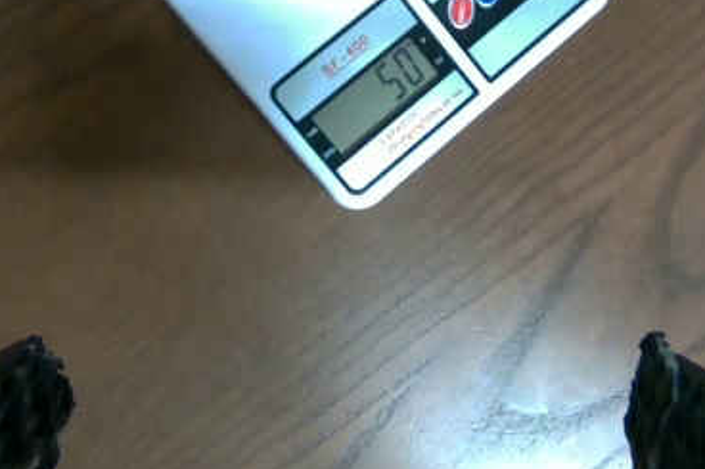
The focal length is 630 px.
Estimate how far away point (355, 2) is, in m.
0.250
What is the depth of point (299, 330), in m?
0.258
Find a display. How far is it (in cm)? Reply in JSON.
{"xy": [397, 77], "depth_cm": 25.3}
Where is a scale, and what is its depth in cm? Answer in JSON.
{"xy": [376, 27], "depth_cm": 25.2}
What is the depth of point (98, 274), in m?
0.254
